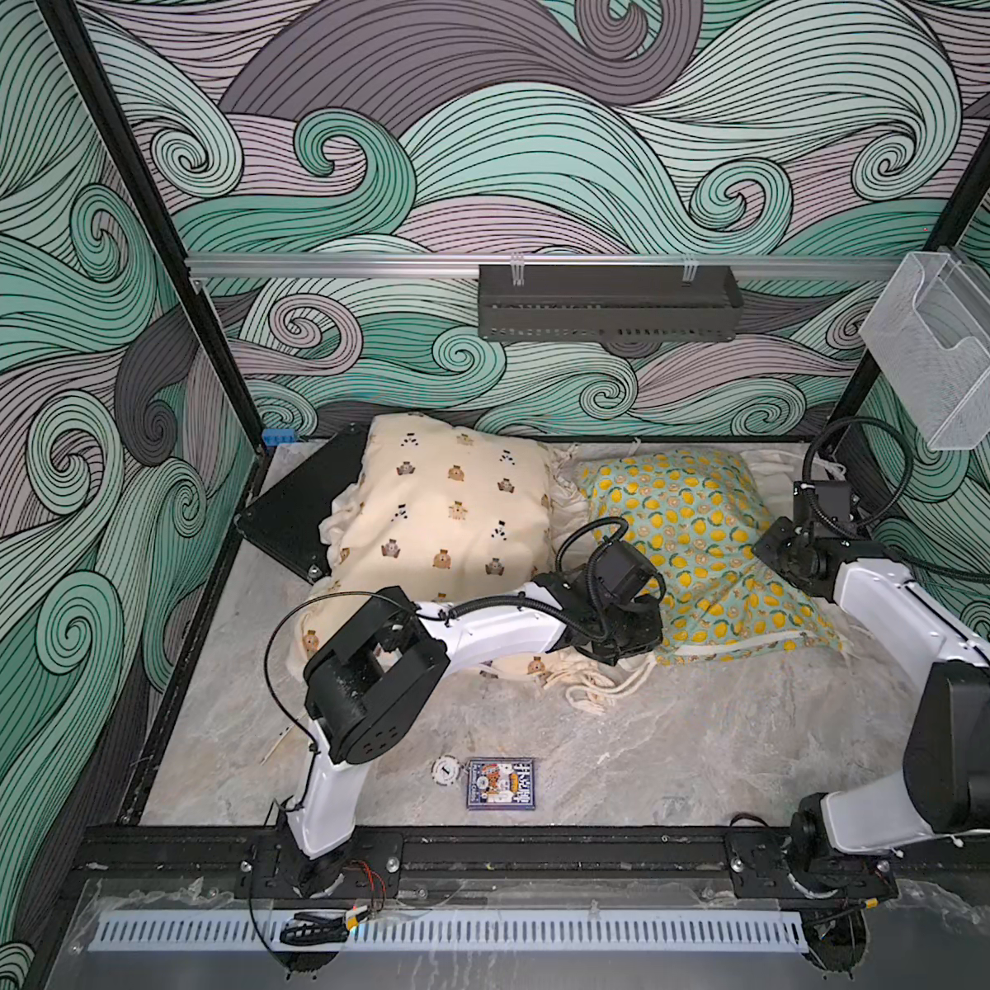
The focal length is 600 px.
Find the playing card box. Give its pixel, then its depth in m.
(491, 783), 0.800 m
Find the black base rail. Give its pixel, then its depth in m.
(374, 851), 0.752 m
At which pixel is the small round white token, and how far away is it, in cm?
(445, 770), 82.5 cm
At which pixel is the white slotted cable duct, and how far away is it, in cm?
(772, 930), 71.1 cm
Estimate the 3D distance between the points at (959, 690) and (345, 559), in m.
0.75
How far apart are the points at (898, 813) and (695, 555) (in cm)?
46.4
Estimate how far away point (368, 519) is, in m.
0.93
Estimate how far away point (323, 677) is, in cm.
52.0
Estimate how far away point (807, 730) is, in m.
0.87
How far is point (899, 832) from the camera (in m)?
0.53
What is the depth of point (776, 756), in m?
0.84
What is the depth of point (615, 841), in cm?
77.7
